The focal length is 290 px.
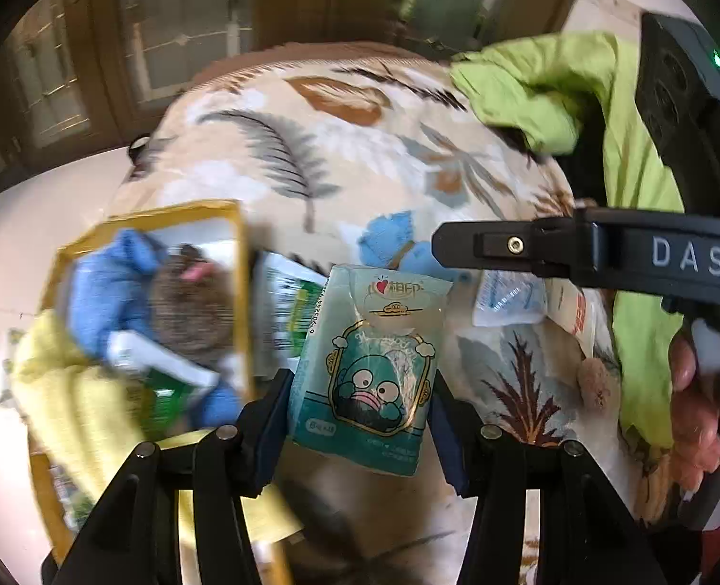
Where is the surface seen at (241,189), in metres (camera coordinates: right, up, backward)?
(-0.104, 0.092, -0.235)

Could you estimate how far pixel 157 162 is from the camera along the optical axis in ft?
0.799

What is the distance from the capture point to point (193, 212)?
0.170m

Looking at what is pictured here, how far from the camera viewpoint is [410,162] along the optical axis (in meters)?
0.285

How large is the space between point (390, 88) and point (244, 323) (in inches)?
16.29

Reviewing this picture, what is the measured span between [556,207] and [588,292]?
0.384 feet

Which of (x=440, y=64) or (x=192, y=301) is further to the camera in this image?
(x=440, y=64)

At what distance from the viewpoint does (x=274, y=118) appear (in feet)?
0.944

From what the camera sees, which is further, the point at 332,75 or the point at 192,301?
the point at 332,75

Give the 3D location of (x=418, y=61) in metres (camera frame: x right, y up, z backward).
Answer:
(0.104, 0.411, -0.397)

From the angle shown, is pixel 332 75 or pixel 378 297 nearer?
pixel 378 297

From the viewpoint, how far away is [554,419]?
0.194 meters

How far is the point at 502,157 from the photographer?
339 millimetres

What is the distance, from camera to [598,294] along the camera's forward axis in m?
0.268

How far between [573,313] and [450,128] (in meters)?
0.287

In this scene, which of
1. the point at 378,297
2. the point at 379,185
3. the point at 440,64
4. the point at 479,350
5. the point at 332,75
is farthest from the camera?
the point at 440,64

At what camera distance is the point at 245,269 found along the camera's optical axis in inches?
6.33

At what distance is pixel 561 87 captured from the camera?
29.3 centimetres

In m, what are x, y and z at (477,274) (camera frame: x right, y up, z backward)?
(0.097, 0.015, -0.230)

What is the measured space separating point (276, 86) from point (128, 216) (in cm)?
28.8

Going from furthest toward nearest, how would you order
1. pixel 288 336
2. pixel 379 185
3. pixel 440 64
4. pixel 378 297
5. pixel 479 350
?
1. pixel 440 64
2. pixel 379 185
3. pixel 479 350
4. pixel 288 336
5. pixel 378 297

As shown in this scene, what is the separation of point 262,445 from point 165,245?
0.183 m

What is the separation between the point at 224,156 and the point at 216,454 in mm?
276
